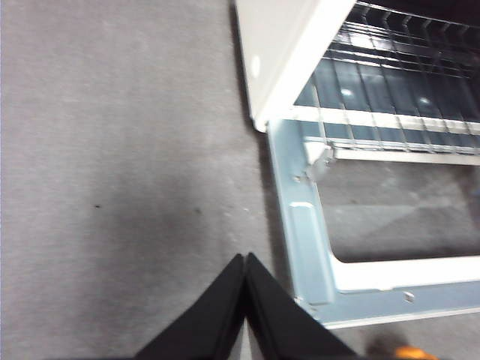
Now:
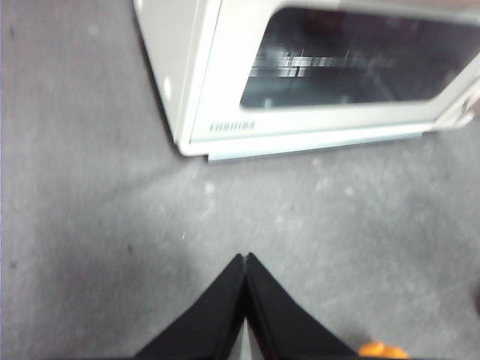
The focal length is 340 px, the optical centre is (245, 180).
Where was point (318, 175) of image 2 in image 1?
[386, 173]
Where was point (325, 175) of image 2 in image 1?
[393, 173]
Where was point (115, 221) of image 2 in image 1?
[188, 183]
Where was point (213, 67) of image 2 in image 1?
[310, 52]
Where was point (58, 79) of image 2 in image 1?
[152, 40]
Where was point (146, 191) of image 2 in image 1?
[218, 160]
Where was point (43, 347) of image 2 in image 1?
[115, 283]
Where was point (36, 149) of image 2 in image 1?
[127, 105]
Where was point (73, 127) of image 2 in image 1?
[160, 88]
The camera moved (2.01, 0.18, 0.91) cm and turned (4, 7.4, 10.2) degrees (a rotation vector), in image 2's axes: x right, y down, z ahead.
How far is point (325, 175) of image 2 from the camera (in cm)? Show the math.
Same point in image 1: (393, 173)
Lens distortion: small
Without the rotation = (393, 173) rotated by (-4, -7.4, -10.2) degrees = (342, 175)
Disparity in x = 342 - 325 = 17 px
Pixels from centre = 342 - 245 = 97 px
Depth = (focal length * move right - pixels from centre * move ahead) / disparity = (340 * 2.01 - 97 * 0.91) / 17 = (683.4 - 88.27) / 17 = 595.13 / 17 = 35.0 cm
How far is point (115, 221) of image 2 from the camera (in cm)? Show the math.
Same point in image 1: (188, 183)
Lens distortion: small
Without the rotation = (188, 183) rotated by (-4, -7.4, -10.2) degrees = (145, 222)
Disparity in x = 145 - 115 = 30 px
Pixels from centre = 145 - 245 = -100 px
Depth = (focal length * move right - pixels from centre * move ahead) / disparity = (340 * 2.01 - (-100) * 0.91) / 30 = (683.4 - (-91)) / 30 = 774.4 / 30 = 25.8 cm
